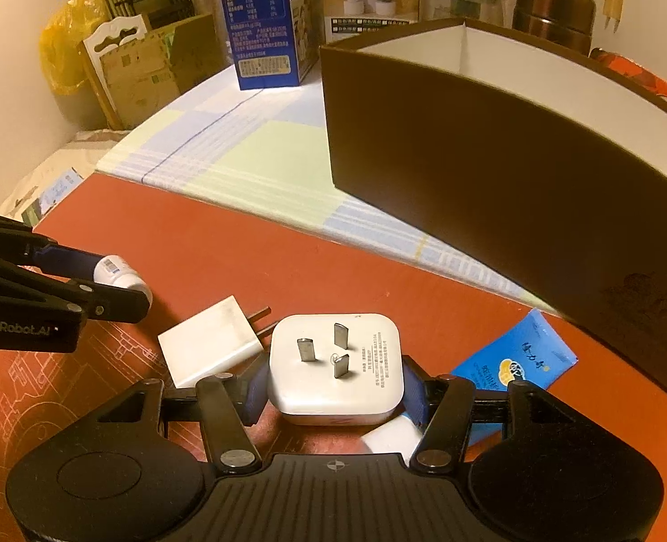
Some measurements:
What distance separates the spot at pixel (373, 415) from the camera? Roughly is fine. Relative to the camera, the spot at pixel (373, 415) sits at a depth of 11 cm.
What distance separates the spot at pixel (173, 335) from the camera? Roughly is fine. Relative to the camera, the spot at pixel (173, 335) sits at a depth of 16 cm.
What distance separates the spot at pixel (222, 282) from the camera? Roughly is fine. Relative to the camera, the spot at pixel (222, 282) sits at a depth of 21 cm.
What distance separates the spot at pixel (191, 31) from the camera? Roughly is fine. Relative to the camera, the spot at pixel (191, 31) sits at a depth of 81 cm.
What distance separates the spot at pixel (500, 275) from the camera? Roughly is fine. Relative to the camera, the spot at pixel (500, 275) sits at a depth of 20 cm.
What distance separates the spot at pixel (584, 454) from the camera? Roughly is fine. Relative to the camera, the spot at pixel (584, 454) sits at a depth of 5 cm.
